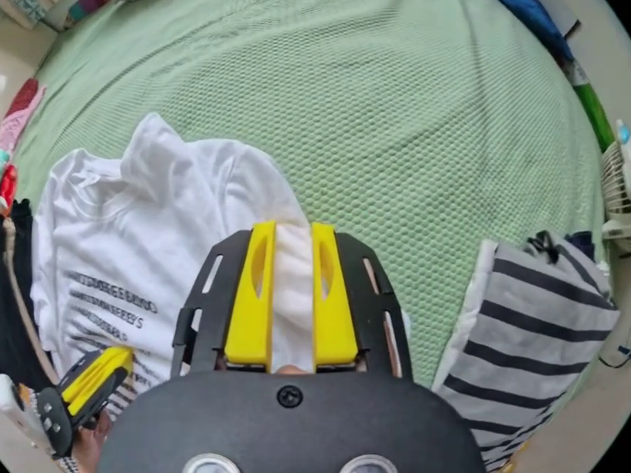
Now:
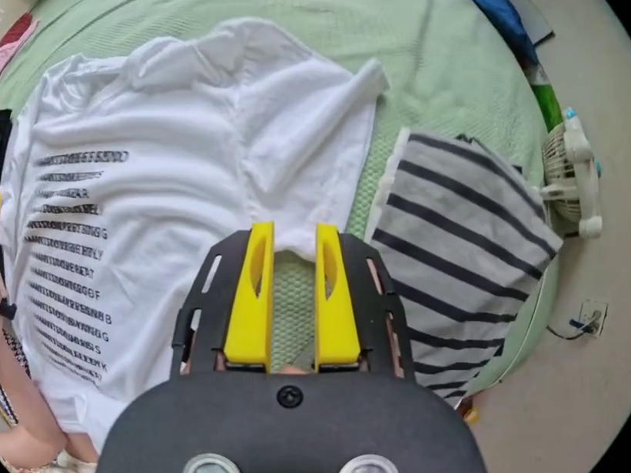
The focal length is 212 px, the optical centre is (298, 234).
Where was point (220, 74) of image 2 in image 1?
[248, 190]
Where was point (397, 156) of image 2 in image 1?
[479, 286]
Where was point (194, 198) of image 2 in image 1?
hidden
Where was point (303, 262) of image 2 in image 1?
hidden
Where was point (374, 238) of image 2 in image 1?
[446, 384]
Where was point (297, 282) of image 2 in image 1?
hidden
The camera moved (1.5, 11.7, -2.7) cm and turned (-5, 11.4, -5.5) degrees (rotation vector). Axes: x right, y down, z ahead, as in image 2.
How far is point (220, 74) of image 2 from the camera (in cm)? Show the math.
Same point in image 1: (248, 190)
Lens distortion: too large to triangulate
Estimated depth ≈ 18.5 cm
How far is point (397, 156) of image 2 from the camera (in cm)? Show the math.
Same point in image 1: (479, 286)
Lens distortion: too large to triangulate
Estimated depth ≈ 18.6 cm
